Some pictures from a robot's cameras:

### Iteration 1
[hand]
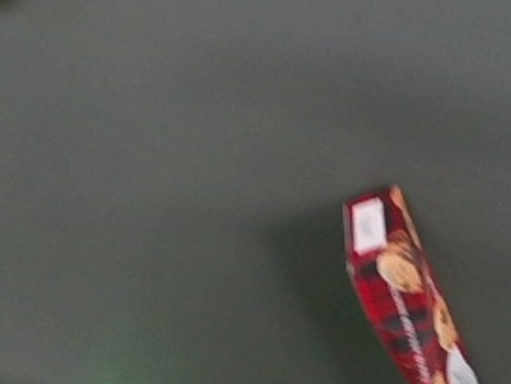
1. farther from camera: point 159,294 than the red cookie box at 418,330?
Yep.

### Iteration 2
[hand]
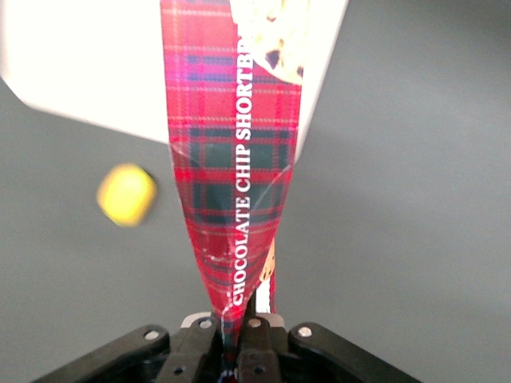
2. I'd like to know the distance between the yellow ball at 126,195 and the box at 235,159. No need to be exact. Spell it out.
Thirty-four centimetres.

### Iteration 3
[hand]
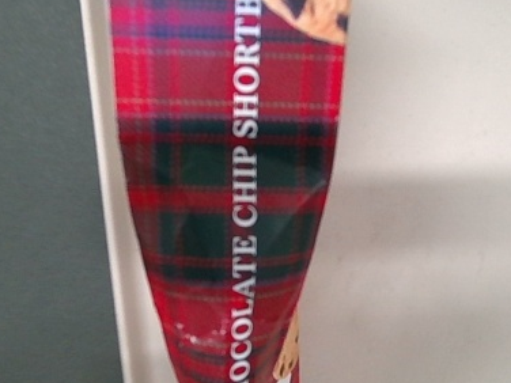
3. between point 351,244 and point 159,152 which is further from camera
Point 351,244.
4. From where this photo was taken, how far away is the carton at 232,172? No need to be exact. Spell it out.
Eight centimetres.
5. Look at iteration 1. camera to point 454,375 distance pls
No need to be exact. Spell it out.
Forty-seven centimetres.
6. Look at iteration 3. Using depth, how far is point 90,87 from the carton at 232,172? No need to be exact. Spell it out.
Twelve centimetres.
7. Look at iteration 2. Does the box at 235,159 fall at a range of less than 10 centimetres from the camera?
Yep.
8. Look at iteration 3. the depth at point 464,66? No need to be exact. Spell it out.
Eighteen centimetres.
